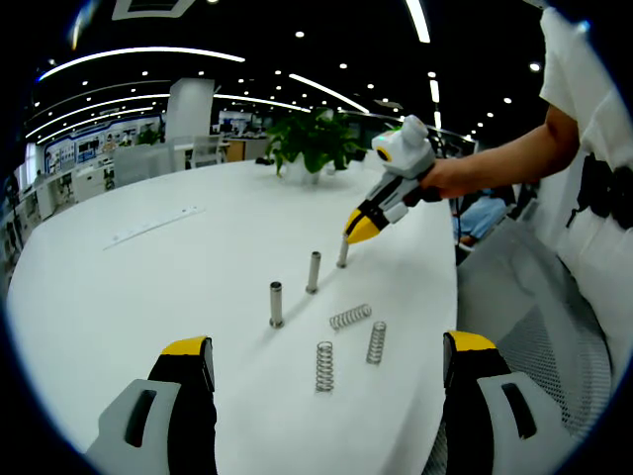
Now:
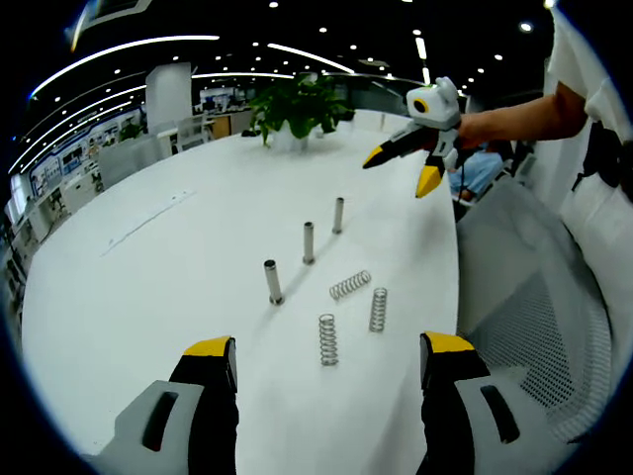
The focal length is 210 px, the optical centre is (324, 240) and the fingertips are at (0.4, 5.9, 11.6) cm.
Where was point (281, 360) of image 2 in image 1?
[276, 381]
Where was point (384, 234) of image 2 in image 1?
[387, 271]
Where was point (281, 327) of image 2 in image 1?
[279, 349]
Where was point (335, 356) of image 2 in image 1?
[331, 382]
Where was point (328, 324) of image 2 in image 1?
[326, 351]
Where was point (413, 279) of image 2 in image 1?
[412, 317]
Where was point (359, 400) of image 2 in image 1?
[352, 427]
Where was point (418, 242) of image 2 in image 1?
[419, 282]
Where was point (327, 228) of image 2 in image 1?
[333, 261]
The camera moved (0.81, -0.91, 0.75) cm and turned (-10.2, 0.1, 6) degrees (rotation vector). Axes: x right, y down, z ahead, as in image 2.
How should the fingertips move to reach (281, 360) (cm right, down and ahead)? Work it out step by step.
Same point in image 1: (276, 381)
Lens distortion: too large to triangulate
Depth ≈ 17.3 cm
Right of the camera ≈ -4.1 cm
Down from the camera ≈ 11.4 cm
Offset = (right, down, depth) - fingertips = (-4.1, 11.4, 17.3) - (0.4, 5.9, 11.6) = (-4.5, 5.5, 5.7) cm
Between the fingers? no
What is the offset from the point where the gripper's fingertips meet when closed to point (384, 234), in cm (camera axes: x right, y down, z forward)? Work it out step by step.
Same point in image 1: (387, 271)
Lens distortion: small
Without the rotation = (387, 271) rotated by (10.2, -0.1, -6) degrees = (387, 227)
Disparity in y = 227 - 234 = -7 px, too small to triangulate
Depth ≈ 34.2 cm
Right of the camera ≈ 10.0 cm
Down from the camera ≈ -1.2 cm
Offset = (right, down, depth) - fingertips = (10.0, -1.2, 34.2) - (0.4, 5.9, 11.6) = (9.6, -7.1, 22.6) cm
Between the fingers? no
